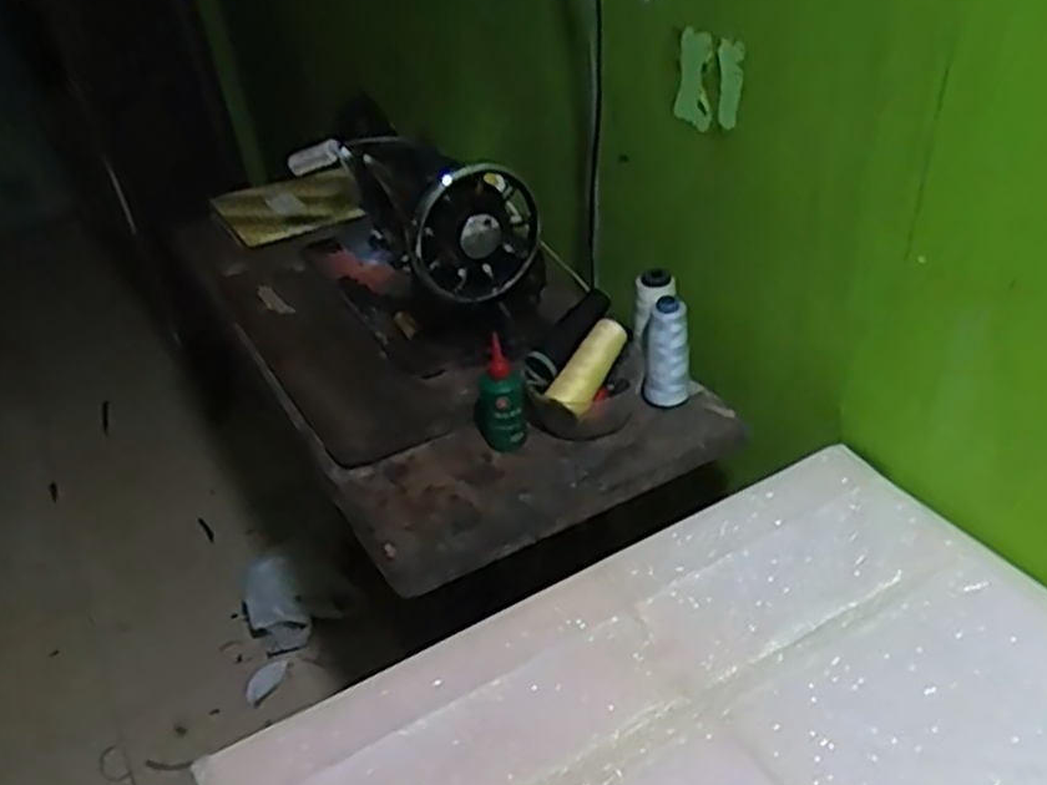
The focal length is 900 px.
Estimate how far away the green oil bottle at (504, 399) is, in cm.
87.5
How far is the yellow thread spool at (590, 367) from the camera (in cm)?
87.5
